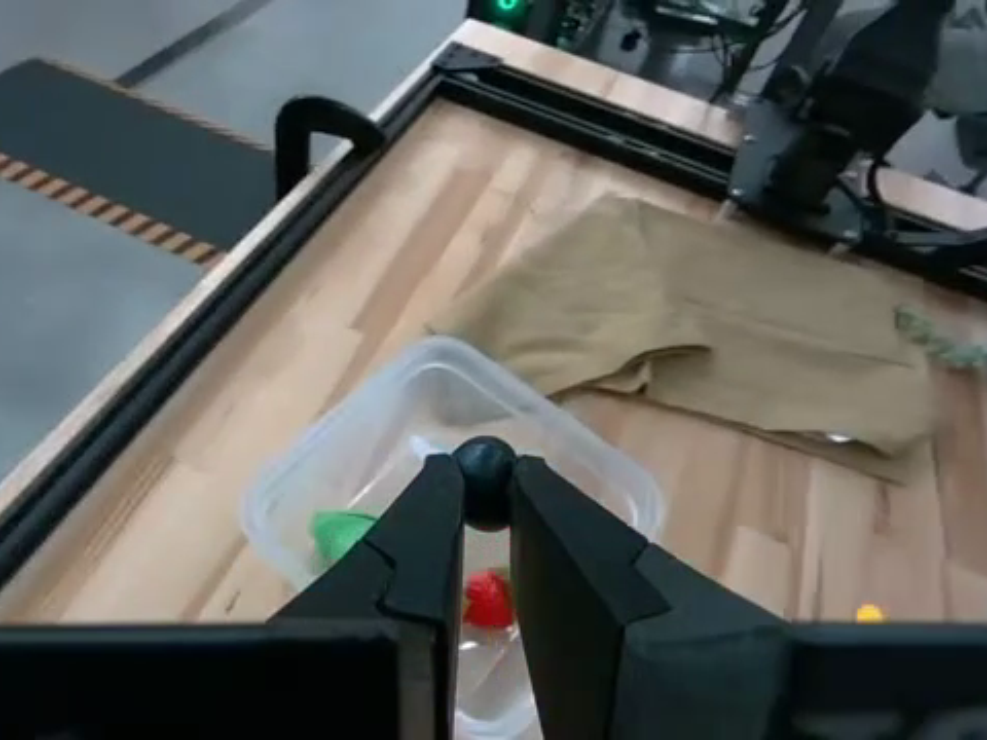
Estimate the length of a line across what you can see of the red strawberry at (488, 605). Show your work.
Physical size: about 2.8 cm
Edges: (488, 572), (488, 627)
Apparent size = 627 - 572 = 55 px
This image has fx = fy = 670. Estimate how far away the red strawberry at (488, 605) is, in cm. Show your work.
Distance from the camera = focal length * physical size / apparent size = 670 * 2.8 / 55 = 34.1 cm
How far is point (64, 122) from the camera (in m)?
1.978
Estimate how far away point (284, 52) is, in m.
2.383
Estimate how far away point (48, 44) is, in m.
2.202
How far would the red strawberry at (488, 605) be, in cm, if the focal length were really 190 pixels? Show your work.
Distance from the camera = focal length * physical size / apparent size = 190 * 2.8 / 55 = 9.7 cm
